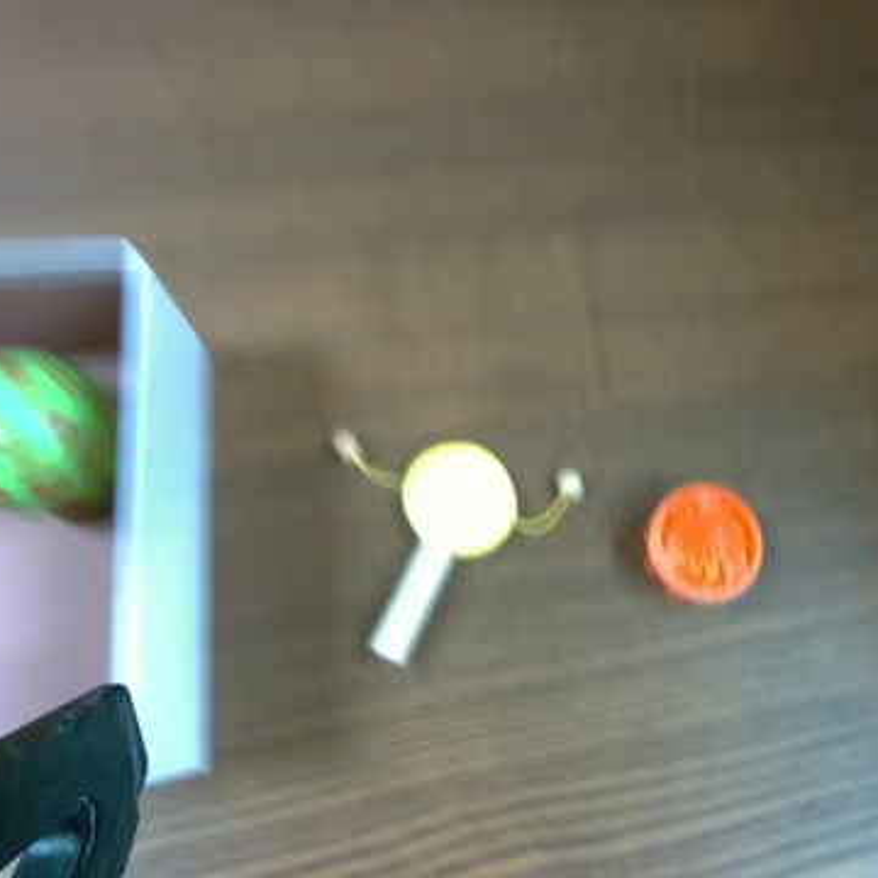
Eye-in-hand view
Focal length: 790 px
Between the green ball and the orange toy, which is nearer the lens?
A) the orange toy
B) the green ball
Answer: B)
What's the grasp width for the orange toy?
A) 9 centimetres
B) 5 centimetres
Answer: B)
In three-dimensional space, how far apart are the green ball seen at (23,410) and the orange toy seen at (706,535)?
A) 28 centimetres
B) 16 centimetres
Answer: A)
